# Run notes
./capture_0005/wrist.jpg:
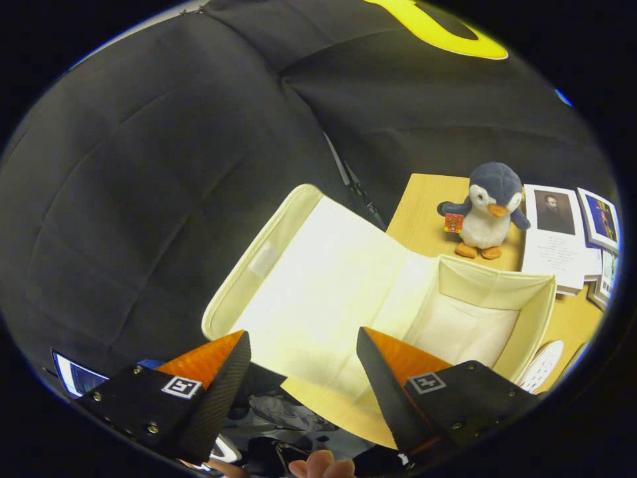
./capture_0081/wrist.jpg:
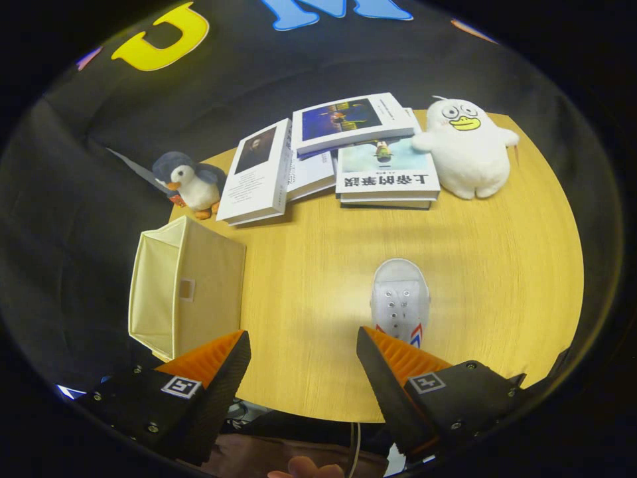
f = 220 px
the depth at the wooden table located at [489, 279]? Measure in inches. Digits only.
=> 11.1
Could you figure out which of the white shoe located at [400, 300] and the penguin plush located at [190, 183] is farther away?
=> penguin plush
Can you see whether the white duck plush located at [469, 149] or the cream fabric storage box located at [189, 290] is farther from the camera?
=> cream fabric storage box
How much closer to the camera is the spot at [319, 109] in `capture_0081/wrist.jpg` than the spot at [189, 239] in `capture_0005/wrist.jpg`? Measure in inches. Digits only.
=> 4.9
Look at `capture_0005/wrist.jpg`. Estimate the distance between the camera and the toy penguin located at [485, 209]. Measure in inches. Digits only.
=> 11.5
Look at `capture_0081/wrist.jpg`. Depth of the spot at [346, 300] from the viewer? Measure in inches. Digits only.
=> 14.1
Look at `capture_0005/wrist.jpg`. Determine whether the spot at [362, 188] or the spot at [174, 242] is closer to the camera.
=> spot at [174, 242]
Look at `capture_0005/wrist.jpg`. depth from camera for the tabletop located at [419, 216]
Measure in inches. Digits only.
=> 22.2
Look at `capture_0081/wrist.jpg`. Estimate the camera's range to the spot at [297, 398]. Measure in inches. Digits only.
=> 12.3
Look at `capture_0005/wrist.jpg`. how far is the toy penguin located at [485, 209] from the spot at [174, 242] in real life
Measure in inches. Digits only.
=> 28.7
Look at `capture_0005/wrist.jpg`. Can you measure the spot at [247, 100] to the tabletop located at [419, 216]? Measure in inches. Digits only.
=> 26.2
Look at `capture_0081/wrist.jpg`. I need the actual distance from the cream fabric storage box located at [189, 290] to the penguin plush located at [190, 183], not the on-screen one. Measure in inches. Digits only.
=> 12.1
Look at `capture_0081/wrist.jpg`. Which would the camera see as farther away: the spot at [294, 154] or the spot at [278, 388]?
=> spot at [294, 154]
